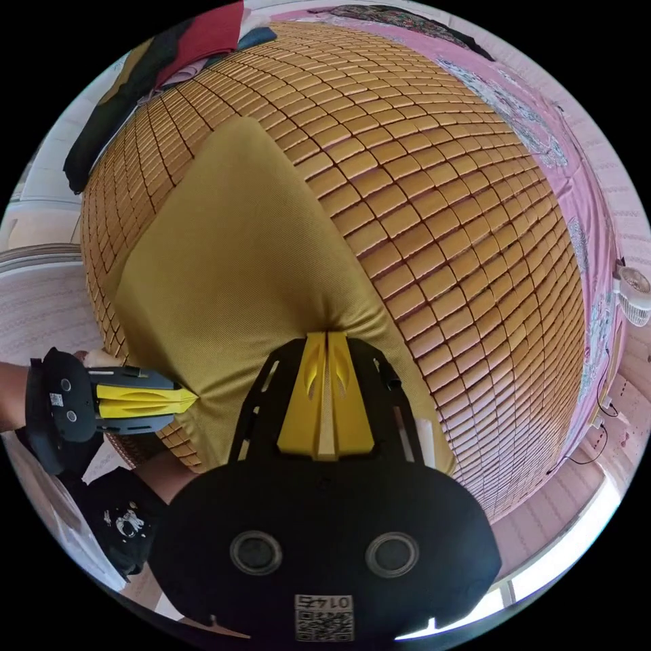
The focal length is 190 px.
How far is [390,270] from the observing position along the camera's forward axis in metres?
0.197

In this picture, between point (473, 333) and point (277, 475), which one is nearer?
point (277, 475)

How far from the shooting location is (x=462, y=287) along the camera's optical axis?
0.191 metres

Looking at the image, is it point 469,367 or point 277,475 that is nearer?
point 277,475

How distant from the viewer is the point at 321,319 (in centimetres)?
18.3

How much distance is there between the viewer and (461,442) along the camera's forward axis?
0.784 feet

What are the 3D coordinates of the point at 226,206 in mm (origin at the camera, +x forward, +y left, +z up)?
(171, 111, 141)

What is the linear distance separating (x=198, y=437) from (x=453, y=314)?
407mm

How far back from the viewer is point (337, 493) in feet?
0.133

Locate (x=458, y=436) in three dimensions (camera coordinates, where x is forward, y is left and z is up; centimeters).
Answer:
(23.7, -22.4, -17.4)

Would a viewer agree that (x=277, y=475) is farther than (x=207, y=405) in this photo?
No

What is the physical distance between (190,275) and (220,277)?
0.045 m

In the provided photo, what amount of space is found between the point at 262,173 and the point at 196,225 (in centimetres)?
9.9

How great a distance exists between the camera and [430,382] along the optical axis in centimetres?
22.1

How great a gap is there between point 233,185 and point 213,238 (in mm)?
68

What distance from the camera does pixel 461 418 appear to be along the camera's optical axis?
22.9 centimetres

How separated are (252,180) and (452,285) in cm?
26.2

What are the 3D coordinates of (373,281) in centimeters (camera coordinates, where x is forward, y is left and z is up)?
(20.4, -5.6, 5.5)

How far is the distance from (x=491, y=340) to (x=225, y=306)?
1.125ft

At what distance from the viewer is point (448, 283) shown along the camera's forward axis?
192 mm

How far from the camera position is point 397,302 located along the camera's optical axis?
0.206 meters
